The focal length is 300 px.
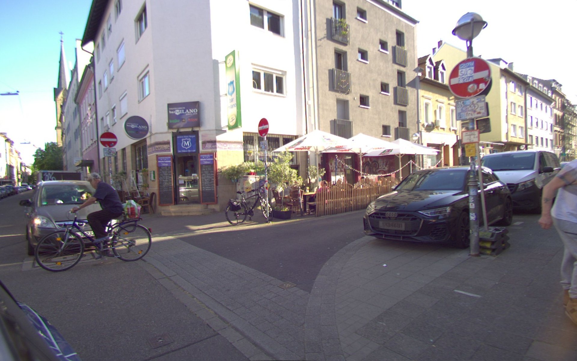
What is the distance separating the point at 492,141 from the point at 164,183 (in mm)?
38213

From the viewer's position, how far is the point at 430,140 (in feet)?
78.6

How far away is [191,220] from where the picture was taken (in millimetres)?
10377

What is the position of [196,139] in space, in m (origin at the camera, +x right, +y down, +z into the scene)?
(-3.63, -1.60, 12.44)

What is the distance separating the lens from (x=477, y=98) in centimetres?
456

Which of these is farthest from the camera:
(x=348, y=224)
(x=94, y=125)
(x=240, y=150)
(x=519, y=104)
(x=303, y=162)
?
(x=519, y=104)

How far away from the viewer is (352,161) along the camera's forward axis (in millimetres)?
18476

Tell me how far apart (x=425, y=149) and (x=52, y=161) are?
9440cm

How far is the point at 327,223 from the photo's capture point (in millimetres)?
8344

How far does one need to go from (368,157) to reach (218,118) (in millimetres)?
10389

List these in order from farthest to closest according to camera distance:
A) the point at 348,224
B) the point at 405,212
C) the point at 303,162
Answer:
the point at 303,162 → the point at 348,224 → the point at 405,212

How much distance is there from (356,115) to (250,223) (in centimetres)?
1159

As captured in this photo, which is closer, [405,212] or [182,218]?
[405,212]

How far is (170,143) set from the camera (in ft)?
41.1

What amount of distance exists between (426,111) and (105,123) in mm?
25122

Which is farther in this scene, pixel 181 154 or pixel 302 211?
pixel 181 154

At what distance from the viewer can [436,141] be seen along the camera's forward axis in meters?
24.5

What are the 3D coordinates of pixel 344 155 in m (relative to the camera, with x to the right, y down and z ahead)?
(3.50, -1.38, 17.42)

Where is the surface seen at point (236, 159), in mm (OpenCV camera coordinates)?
(-2012, -823, 12851)

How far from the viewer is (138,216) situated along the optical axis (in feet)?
19.2

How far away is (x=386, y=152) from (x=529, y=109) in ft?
136

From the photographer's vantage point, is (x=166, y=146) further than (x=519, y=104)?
No

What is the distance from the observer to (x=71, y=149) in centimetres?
4920
